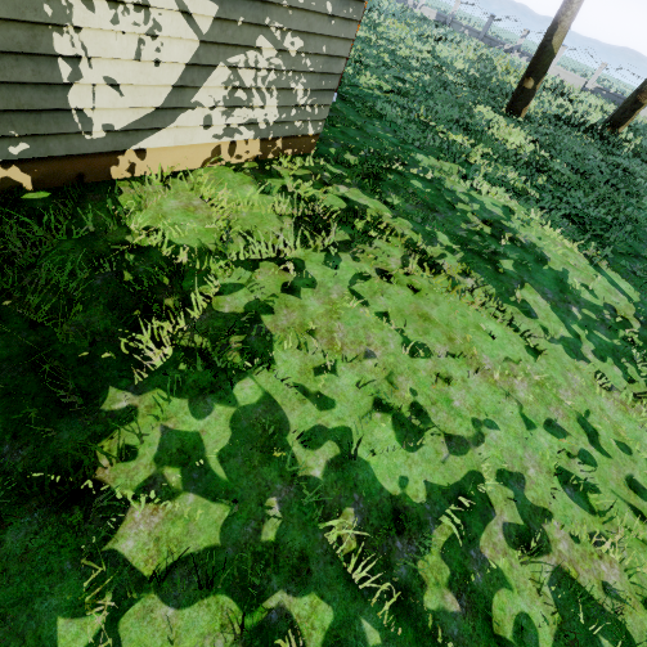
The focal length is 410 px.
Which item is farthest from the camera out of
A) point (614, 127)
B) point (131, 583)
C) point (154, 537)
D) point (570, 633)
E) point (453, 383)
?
point (614, 127)

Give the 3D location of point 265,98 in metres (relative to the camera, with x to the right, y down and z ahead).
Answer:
(-0.84, -3.24, 5.67)

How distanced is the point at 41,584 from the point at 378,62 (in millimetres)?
17541

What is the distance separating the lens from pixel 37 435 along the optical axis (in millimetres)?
2664

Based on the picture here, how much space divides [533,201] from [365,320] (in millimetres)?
6411

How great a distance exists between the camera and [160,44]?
411cm

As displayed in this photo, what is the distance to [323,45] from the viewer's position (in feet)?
19.0

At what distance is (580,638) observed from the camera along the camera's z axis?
3.11 meters

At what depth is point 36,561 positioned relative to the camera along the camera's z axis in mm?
2169

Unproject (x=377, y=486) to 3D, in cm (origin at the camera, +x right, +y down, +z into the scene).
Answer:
(41, 126, 332)

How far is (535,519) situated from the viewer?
3.65m

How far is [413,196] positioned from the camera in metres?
7.51

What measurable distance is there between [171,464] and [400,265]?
13.0 feet

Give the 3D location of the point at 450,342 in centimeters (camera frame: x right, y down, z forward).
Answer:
(146, 21, 489)

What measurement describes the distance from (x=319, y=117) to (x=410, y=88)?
29.9ft

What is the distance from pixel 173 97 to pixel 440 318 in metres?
4.18

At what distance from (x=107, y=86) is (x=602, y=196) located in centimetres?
1260

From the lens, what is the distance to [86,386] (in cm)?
300

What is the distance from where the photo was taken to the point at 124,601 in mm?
2293

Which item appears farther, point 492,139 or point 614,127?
point 614,127

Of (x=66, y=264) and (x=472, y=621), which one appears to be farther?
(x=66, y=264)

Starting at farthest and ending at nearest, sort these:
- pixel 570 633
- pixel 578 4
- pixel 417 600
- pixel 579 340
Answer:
1. pixel 578 4
2. pixel 579 340
3. pixel 570 633
4. pixel 417 600

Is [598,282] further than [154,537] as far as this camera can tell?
Yes
